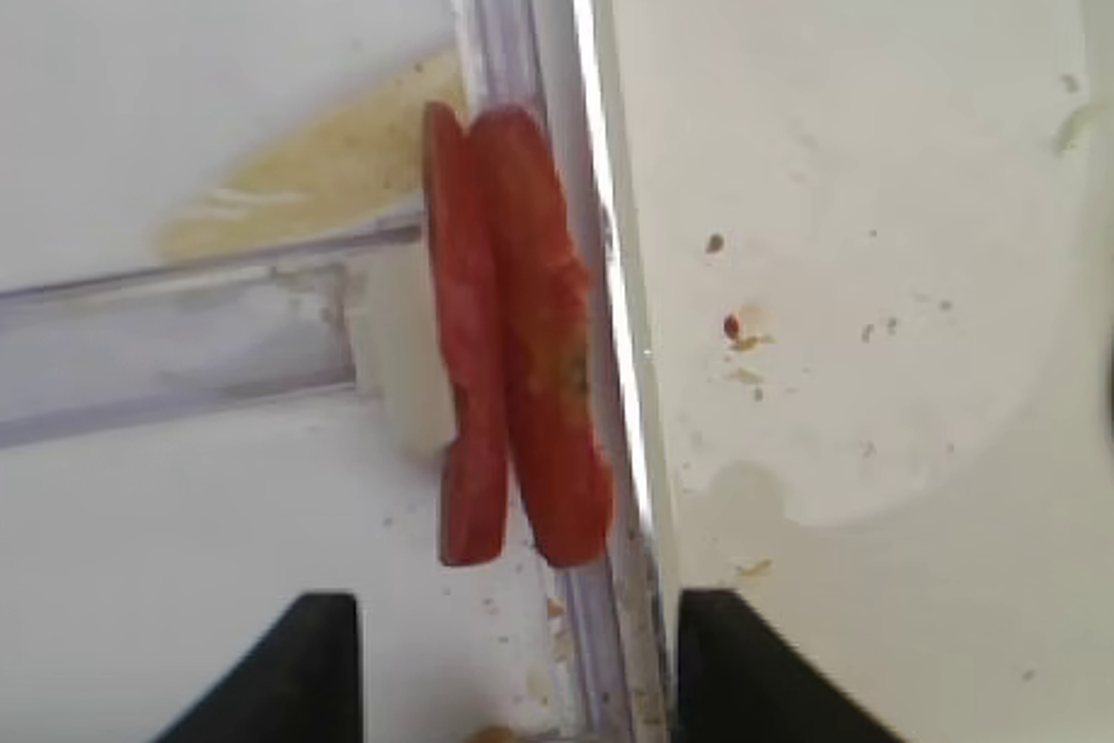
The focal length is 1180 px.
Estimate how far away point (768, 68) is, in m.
0.26
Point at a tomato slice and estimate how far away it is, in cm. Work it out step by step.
Position in the image: (543, 277)
Endpoints: (516, 108), (577, 564)
Size in the image = √((577 - 516)² + (564 - 108)²) = 460 px
Physical size ≈ 8.6 cm
Depth = focal length · physical size / size in the image = 1180 · 8.6 / 460 = 22.1 cm
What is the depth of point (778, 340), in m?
0.27
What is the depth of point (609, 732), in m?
0.30
